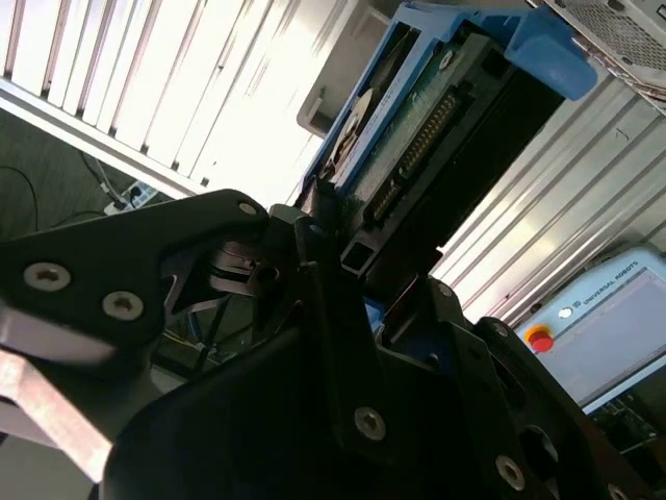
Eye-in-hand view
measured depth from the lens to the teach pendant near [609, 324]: 56.4 cm.
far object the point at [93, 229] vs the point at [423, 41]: The point at [423, 41].
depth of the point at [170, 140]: 49.2 cm.
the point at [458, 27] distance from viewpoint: 11.7 cm.
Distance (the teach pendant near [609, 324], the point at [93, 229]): 65.8 cm.
